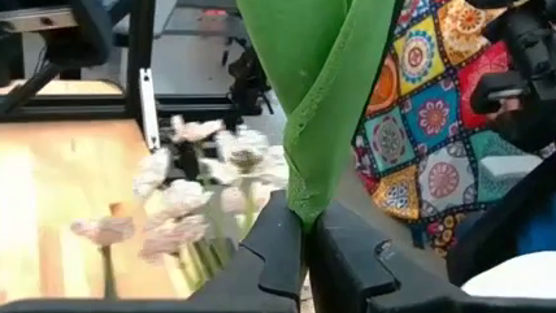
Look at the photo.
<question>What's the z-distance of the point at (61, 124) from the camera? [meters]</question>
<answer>Its depth is about 0.74 m.</answer>
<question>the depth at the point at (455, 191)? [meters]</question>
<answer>Approximately 2.00 m.</answer>
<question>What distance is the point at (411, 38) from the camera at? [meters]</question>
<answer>2.22 m.</answer>
